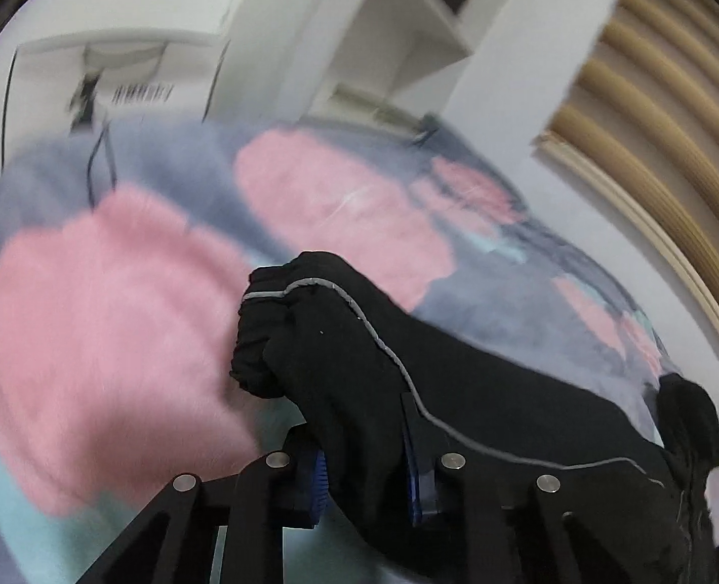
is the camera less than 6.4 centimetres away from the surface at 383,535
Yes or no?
No
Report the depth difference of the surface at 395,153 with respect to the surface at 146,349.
47.5 centimetres
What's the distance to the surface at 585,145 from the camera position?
63.3 centimetres
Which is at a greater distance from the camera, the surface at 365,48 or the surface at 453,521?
The surface at 365,48
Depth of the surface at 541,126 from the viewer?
70.6 centimetres
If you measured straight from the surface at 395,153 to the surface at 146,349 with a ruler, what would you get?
59.2 centimetres
